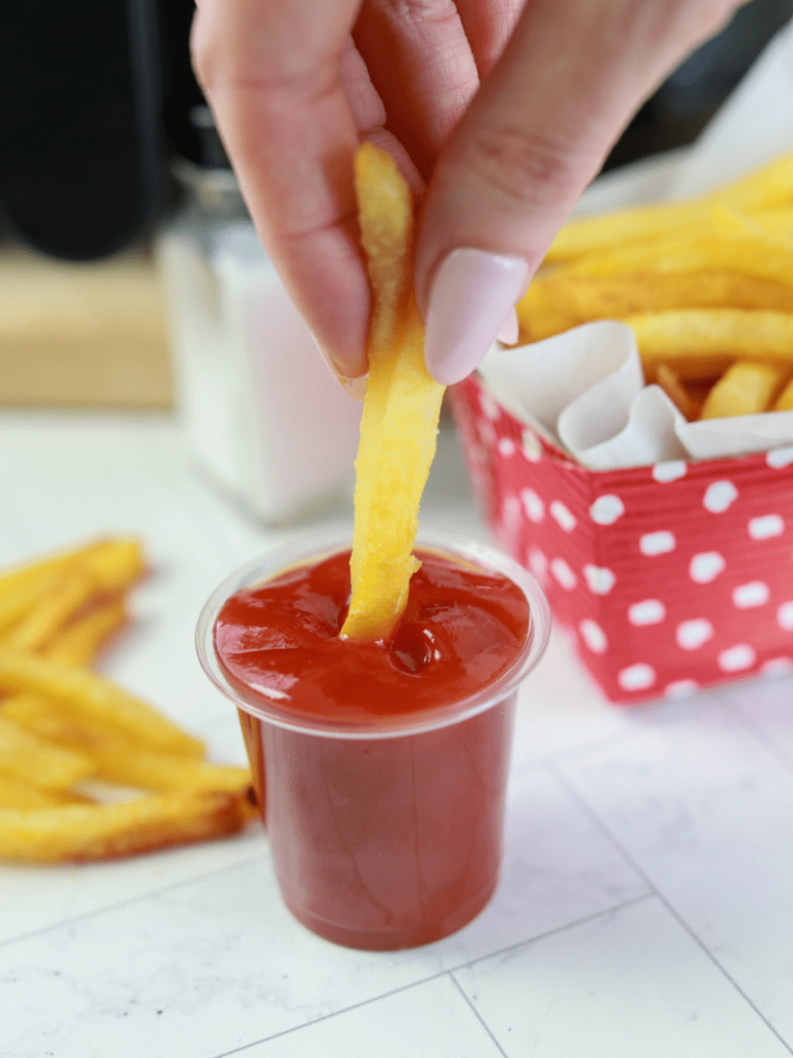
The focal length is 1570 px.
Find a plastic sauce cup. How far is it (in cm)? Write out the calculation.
Pixel: (384, 784)
Endpoints: (346, 536), (391, 949)
Size in the image = √((391 - 346)² + (949 - 536)²) = 415 px
True size ≈ 5.7 cm
Depth = focal length · true size / size in the image = 1570 · 5.7 / 415 = 21.6 cm
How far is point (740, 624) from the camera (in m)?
0.263
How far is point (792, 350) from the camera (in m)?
0.248
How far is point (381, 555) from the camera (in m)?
0.202
